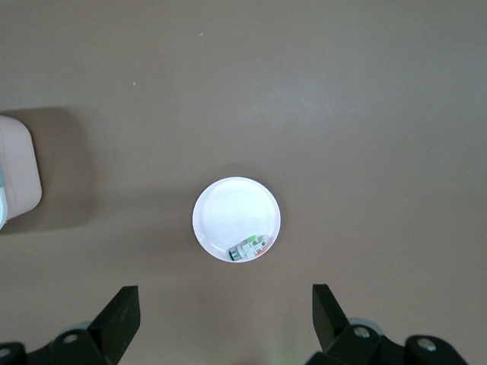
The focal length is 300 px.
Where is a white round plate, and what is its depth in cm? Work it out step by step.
Position in the image: (236, 209)
Edges: (192, 220), (280, 220)
Span in pixels = 280 − 192 = 88 px
True span ≈ 18.6 cm
Depth = focal length × true span / span in pixels = 300 × 18.6 / 88 = 63.4 cm
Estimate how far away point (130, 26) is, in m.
0.580
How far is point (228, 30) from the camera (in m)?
0.581
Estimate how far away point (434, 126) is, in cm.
60.7
